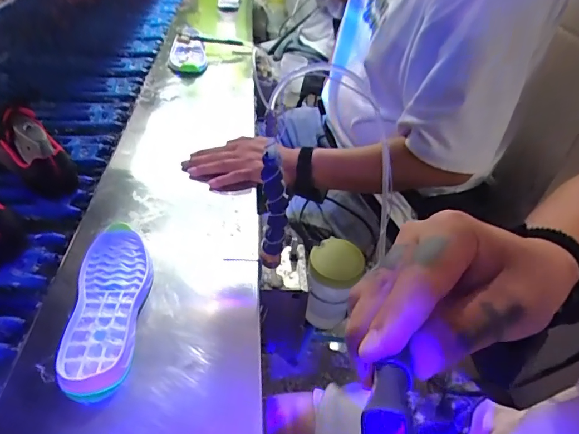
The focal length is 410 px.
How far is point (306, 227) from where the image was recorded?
30.02 inches

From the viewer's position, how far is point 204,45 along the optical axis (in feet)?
3.454

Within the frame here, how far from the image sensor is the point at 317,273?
56.2 centimetres

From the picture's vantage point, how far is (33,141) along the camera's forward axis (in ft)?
1.863

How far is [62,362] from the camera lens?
0.379 meters

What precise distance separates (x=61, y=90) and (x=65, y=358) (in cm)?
77.7

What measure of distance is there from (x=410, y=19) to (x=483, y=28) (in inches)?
4.55

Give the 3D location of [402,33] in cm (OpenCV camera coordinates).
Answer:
(17.3, -28.4, 65.4)

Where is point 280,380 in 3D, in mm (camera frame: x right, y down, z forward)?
(-26, 473, 1191)

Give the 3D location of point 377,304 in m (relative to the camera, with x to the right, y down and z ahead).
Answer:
(0.043, 0.043, 0.205)

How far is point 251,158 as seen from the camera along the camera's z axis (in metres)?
0.638

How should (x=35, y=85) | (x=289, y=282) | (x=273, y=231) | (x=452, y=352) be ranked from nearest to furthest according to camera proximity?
(x=452, y=352)
(x=273, y=231)
(x=289, y=282)
(x=35, y=85)

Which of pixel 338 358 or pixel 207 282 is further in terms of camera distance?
pixel 338 358

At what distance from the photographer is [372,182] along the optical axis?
655mm

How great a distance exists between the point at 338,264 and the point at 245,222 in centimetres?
13.9

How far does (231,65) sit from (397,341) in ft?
3.429

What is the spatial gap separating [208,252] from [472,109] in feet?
1.319

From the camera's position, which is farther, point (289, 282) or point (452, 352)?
point (289, 282)

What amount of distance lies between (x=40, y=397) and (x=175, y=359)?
12.4 cm

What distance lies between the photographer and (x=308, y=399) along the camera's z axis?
506 millimetres

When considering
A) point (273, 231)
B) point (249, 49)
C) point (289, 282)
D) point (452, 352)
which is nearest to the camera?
point (452, 352)

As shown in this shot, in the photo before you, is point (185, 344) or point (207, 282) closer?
point (185, 344)

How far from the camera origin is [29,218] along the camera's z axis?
1.977 ft
